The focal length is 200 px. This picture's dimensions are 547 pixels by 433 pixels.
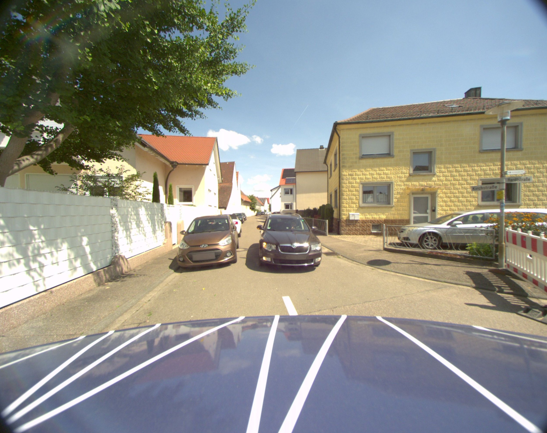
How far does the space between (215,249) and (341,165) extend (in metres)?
9.43

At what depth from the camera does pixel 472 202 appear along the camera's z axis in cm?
1059

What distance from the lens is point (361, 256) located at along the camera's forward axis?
24.4ft

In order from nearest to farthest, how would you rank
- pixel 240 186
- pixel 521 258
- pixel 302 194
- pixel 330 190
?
pixel 521 258, pixel 330 190, pixel 302 194, pixel 240 186

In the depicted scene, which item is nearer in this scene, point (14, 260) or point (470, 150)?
point (14, 260)

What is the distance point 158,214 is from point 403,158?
1277cm

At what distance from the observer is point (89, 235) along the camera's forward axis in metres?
4.33

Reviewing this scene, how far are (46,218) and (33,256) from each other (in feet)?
2.05

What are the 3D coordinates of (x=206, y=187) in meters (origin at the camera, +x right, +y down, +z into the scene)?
(-5.24, -2.28, 15.52)

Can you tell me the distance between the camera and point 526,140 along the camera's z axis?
10067 millimetres

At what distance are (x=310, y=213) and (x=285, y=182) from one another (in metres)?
18.9

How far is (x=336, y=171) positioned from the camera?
14297 millimetres

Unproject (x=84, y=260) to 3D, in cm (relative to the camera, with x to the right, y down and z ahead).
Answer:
(-389, 90, 415)

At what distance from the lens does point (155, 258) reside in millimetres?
7057

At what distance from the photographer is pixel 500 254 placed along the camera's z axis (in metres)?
4.80

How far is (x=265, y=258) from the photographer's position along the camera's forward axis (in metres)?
5.05

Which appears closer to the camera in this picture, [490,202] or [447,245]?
[447,245]

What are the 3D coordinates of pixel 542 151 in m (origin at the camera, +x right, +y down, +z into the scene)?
(13.92, -3.37, 9.95)

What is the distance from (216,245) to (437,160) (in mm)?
12598

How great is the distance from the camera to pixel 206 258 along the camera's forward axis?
17.4 ft

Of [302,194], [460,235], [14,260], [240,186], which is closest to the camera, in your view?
[14,260]

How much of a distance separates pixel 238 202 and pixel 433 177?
35303mm

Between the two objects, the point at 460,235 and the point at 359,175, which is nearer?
the point at 460,235
